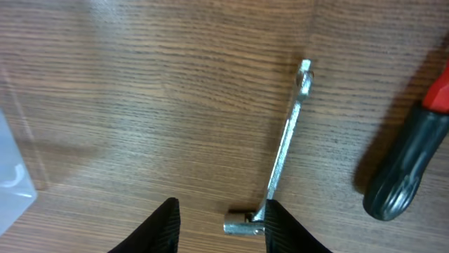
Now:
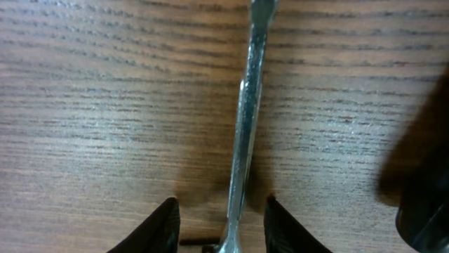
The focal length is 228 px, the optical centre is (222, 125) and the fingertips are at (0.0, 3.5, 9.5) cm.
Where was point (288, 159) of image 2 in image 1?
[303, 160]
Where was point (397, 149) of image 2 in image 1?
[363, 158]
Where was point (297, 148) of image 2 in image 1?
[308, 154]
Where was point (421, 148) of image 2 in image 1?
[375, 159]
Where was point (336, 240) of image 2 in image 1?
[329, 217]
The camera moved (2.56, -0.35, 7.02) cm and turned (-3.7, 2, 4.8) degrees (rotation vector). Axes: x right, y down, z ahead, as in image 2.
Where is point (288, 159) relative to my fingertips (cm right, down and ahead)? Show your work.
In image 1: (303, 160)
Lens distortion: small
Corrected for the turn = (303, 160) rotated by (3.7, -2, -4.8) degrees = (296, 138)
Disparity in y = 138 − 159 = -21 px
Pixels from centre = 138 − 125 = 13 px
Depth = (focal length × move down − pixels from centre × move ahead) ÷ disparity = (228 × (-0.35) − 13 × 7.02) ÷ (-21) = (-79.8 − 91.26) ÷ (-21) = -171.06 ÷ (-21) = 8.1 cm
Right of the camera = (x − centre x) × depth ÷ focal length = (288 − 222) × 8.1 ÷ 228 = 2.3 cm
Down from the camera = (y − centre y) × depth ÷ focal length = (159 − 125) × 8.1 ÷ 228 = 1.2 cm
Offset = (right, down, depth) − fingertips = (2.3, 1.2, 8.1) − (0.0, 3.5, 9.5) = (2.3, -2.3, -1.4) cm
Between the fingers? no
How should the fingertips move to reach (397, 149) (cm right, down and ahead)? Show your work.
In image 1: (363, 158)
Lens distortion: small
Corrected for the turn = (363, 158) rotated by (3.7, -2, -4.8) degrees = (353, 131)
Disparity in x = 353 − 397 = -44 px
Pixels from centre = 353 − 222 = 131 px
Depth = (focal length × move right − pixels from centre × move ahead) ÷ disparity = (228 × 2.56 − 131 × 7.02) ÷ (-44) = (583.68 − 919.62) ÷ (-44) = -335.94 ÷ (-44) = 7.6 cm
Right of the camera = (x − centre x) × depth ÷ focal length = (397 − 222) × 7.6 ÷ 228 = 5.8 cm
Down from the camera = (y − centre y) × depth ÷ focal length = (149 − 125) × 7.6 ÷ 228 = 0.8 cm
Offset = (right, down, depth) − fingertips = (5.8, 0.8, 7.6) − (0.0, 3.5, 9.5) = (5.8, -2.7, -1.9) cm
Between the fingers? no
